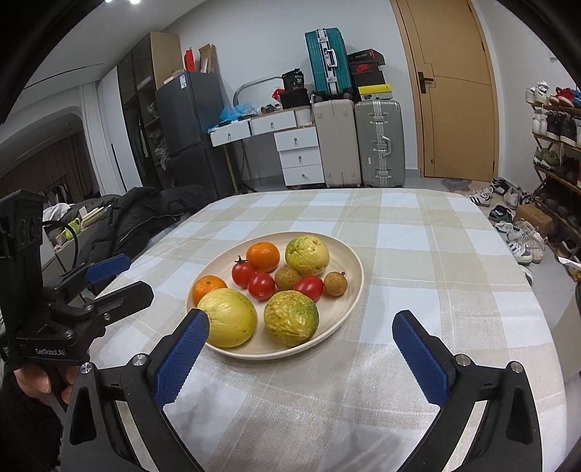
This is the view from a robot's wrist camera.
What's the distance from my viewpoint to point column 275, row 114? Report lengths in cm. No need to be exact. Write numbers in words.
one hundred seventy-four centimetres
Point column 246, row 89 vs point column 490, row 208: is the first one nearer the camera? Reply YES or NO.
NO
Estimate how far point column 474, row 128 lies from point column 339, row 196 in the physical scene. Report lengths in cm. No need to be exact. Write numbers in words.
two hundred eighty-four centimetres
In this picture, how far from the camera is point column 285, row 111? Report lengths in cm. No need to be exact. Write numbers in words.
one hundred seventy-one centimetres
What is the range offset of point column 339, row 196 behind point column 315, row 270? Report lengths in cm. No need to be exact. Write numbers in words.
twenty-four centimetres
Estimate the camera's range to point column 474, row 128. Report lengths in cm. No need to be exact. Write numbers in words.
one hundred eighty-three centimetres
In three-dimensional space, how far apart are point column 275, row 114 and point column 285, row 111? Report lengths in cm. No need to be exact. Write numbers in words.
nine centimetres
